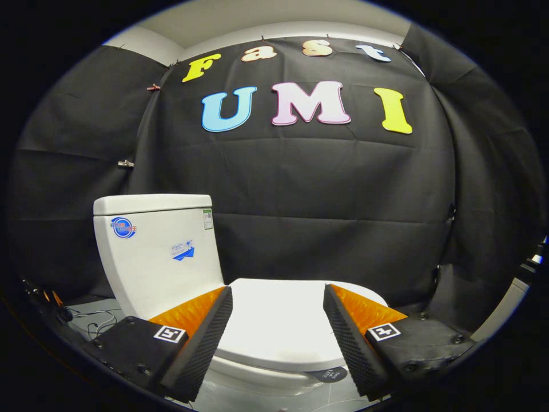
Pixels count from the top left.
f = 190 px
The white cistern located at (157, 252) is how far from the camera, in millimeters? A rough figure will do. Spell it out.
Answer: Three hundred seventeen millimetres
Compute the depth of the small square black-and-white marker located at (170, 334) in camera coordinates. Answer in millimeters. A rough figure will do. Spell it out.
Answer: Fifty-seven millimetres
How far into the scene is pixel (202, 138), counting from the camera, in millimeters? A rough figure will do. Spell it out.
Answer: Eight hundred twenty-six millimetres
